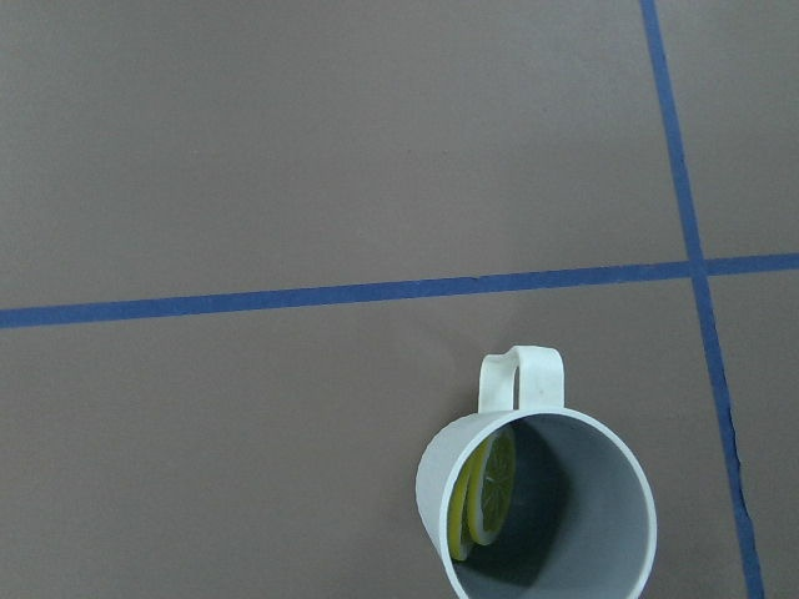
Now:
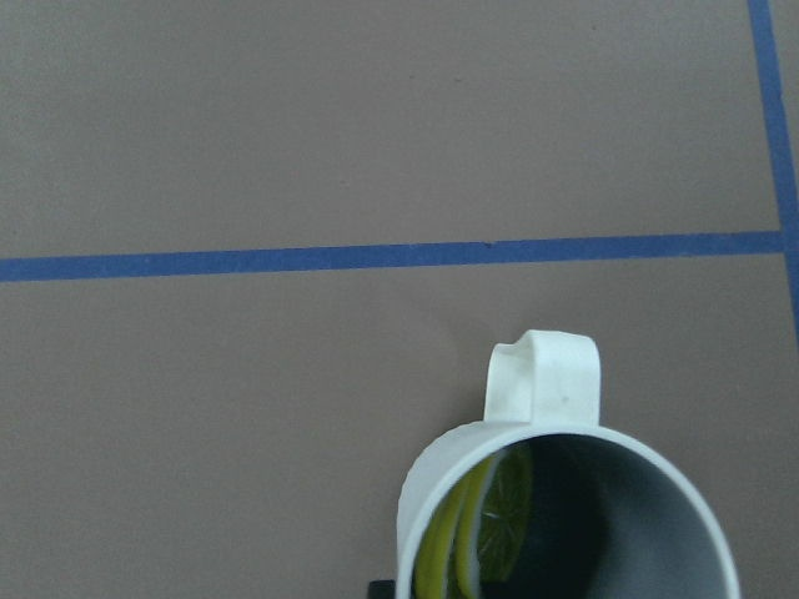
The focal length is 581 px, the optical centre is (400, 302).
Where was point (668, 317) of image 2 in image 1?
[609, 328]
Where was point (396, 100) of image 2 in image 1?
[398, 169]
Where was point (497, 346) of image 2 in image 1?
[487, 356]
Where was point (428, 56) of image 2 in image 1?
[421, 134]
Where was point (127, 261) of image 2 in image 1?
[193, 302]
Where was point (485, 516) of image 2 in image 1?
[485, 479]
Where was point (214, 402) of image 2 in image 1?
[270, 410]
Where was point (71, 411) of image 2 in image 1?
[155, 423]
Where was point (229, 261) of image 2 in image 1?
[275, 299]
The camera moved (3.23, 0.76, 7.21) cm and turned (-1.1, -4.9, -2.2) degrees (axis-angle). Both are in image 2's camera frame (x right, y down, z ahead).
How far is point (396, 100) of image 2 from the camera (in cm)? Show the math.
Same point in image 1: (398, 169)
Lens distortion: small
Corrected for the turn = (398, 169) rotated by (1.1, 4.9, 2.2) degrees = (453, 158)
Parallax in y = 158 - 100 = 58 px
Pixels from centre = 158 - 302 = -144 px
Depth = (focal length · move down - pixels from centre · move ahead) / parallax = (581 · 0.76 - (-144) · 7.21) / 58 = (441.56 - (-1038.24)) / 58 = 1479.8 / 58 = 25.5 cm
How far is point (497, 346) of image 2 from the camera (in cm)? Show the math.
Same point in image 1: (487, 356)
Lens distortion: small
Corrected for the turn = (487, 356) rotated by (1.1, 4.9, 2.2) degrees = (536, 350)
Parallax in x = 536 - 497 = 39 px
Pixels from centre = 536 - 400 = 136 px
Depth = (focal length · move right - pixels from centre · move ahead) / parallax = (581 · 3.23 - 136 · 7.21) / 39 = (1876.63 - 980.56) / 39 = 896.07 / 39 = 23.0 cm
